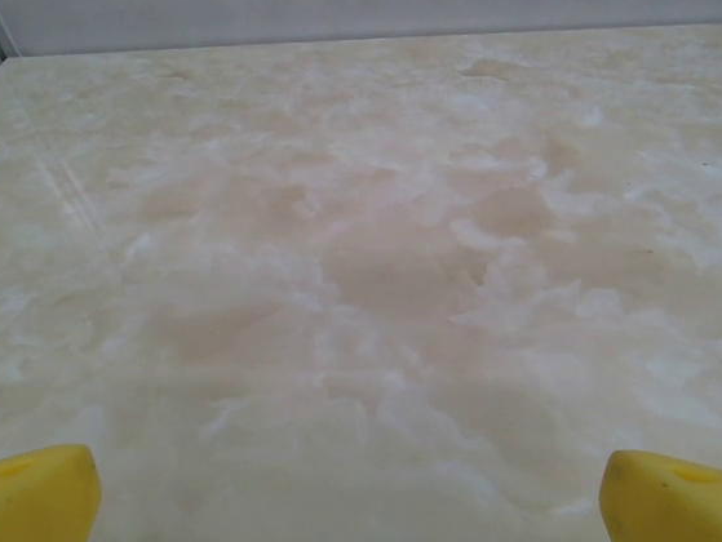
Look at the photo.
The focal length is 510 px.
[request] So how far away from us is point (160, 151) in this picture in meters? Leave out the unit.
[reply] 0.294
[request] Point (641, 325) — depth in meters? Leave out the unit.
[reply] 0.199
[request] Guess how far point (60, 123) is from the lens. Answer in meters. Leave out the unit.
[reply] 0.322
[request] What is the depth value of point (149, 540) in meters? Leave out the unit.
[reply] 0.151
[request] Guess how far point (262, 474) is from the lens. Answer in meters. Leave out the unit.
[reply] 0.164
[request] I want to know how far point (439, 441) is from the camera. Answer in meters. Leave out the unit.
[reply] 0.169
